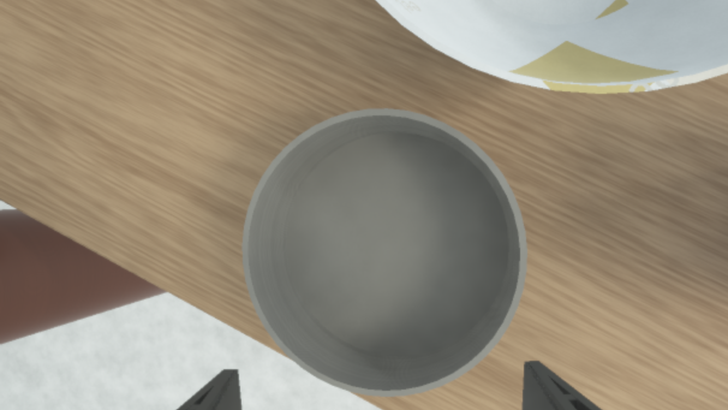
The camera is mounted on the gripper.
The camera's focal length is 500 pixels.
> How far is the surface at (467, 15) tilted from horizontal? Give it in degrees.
Roughly 58 degrees
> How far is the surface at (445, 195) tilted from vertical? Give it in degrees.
Roughly 90 degrees
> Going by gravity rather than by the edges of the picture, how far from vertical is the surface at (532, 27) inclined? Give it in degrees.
Roughly 36 degrees
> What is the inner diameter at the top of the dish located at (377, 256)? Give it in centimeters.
Roughly 11 cm
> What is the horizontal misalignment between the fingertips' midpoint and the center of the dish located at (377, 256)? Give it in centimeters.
Roughly 3 cm
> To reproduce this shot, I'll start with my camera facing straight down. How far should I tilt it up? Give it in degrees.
Roughly 13 degrees
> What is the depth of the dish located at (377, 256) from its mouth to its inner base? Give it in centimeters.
Roughly 4 cm
